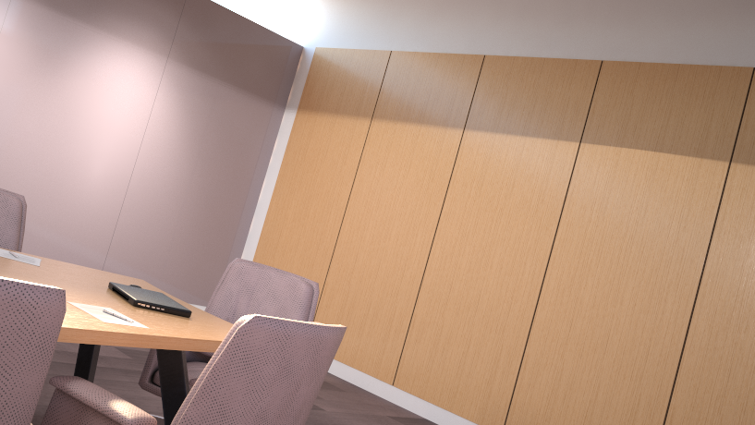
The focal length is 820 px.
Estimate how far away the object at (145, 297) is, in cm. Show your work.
Edges: (109, 288), (191, 311)
Real size ≈ 32.0 cm
Size in pixels = √((191 − 109)² + (311 − 288)²) = 85 px
Depth = focal length × real size / size in pixels = 820 × 32.0 / 85 = 308.7 cm
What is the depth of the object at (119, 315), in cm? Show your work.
Edges: (103, 309), (132, 322)
Real size ≈ 10.1 cm
Size in pixels = √((132 − 103)² + (322 − 309)²) = 32 px
Depth = focal length × real size / size in pixels = 820 × 10.1 / 32 = 258.8 cm
